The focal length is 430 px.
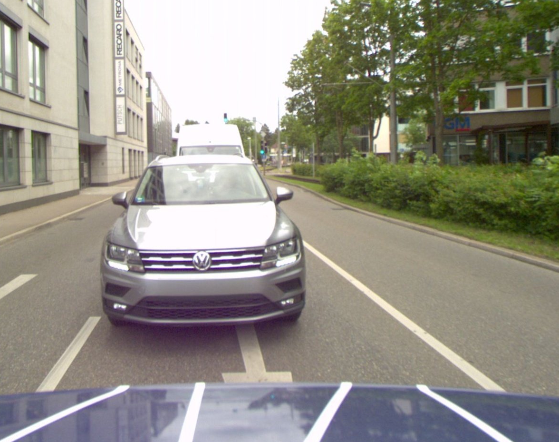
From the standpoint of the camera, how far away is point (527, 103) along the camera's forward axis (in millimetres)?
29570

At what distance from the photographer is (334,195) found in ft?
63.3

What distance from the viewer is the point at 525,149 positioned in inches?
1205

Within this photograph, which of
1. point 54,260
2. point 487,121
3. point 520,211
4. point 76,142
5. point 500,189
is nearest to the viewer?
point 54,260

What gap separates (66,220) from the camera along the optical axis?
12.3m

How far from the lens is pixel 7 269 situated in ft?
22.1

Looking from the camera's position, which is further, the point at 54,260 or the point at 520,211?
the point at 520,211

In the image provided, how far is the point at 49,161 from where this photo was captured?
16.1 meters

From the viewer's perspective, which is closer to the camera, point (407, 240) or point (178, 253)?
point (178, 253)

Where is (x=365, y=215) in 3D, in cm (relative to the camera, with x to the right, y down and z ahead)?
(244, -25, 1402)

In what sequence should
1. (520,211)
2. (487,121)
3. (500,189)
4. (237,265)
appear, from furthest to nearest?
(487,121)
(500,189)
(520,211)
(237,265)

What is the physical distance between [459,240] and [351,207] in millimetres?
6163

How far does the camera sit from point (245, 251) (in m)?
3.53

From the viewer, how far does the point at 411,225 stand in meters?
11.4

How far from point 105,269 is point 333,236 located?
277 inches

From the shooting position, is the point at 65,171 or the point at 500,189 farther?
the point at 65,171

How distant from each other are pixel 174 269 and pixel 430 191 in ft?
29.0

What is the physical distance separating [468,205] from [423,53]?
45.5ft

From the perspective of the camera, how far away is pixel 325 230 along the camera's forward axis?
35.7ft

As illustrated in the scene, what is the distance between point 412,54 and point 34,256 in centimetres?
1995

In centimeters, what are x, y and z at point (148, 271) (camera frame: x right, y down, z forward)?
(-102, 39, 323)

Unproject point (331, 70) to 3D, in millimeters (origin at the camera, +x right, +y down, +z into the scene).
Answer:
(3778, -11821, 34117)

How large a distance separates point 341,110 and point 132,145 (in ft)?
58.1
